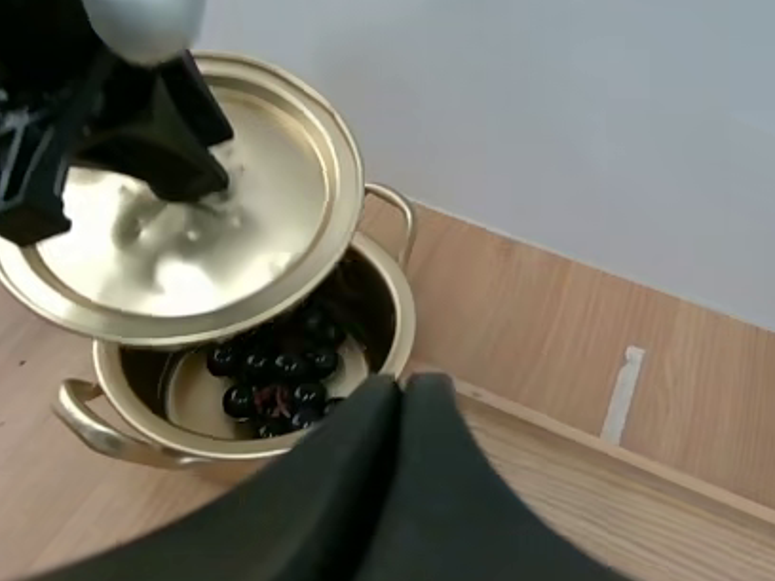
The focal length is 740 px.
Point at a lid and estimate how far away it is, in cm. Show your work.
Location: (147, 272)
Edges: (64, 325), (332, 111)
Size in pixels = √((332 - 64)² + (325 - 111)²) = 343 px
Physical size ≈ 16.1 cm
Depth = focal length × physical size / size in pixels = 740 × 16.1 / 343 = 34.7 cm
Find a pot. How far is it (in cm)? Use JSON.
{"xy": [164, 392], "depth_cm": 40.1}
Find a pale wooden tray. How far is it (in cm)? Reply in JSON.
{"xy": [741, 576], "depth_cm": 38.5}
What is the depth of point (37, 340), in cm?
44.6
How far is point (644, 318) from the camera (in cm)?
51.7
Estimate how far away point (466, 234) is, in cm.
55.6
